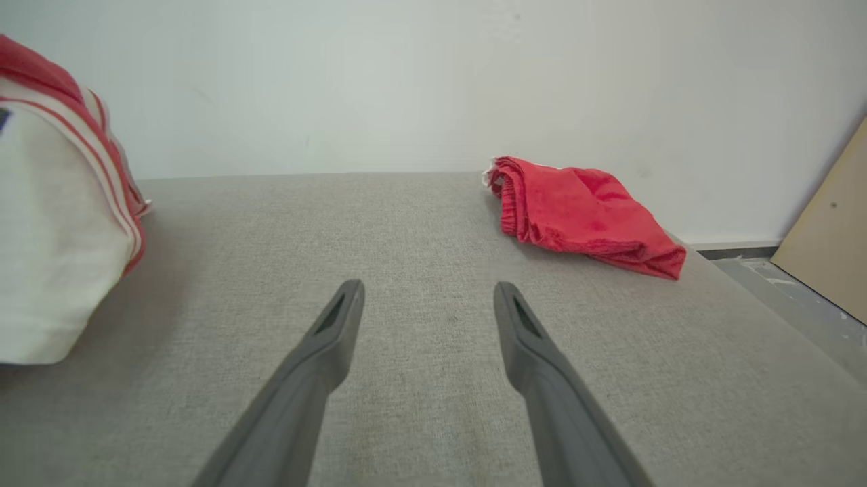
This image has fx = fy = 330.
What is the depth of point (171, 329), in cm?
19.5
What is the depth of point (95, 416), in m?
0.153
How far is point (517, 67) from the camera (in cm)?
56.7
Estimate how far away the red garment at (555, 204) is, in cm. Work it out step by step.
Physical span: about 16.3 cm
Edge pixels: (491, 188), (665, 233)
Span in pixels = sqrt((665 - 491)^2 + (233 - 188)^2) = 180 px
Depth = focal length * physical span / span in pixels = 330 * 16.3 / 180 = 29.9 cm
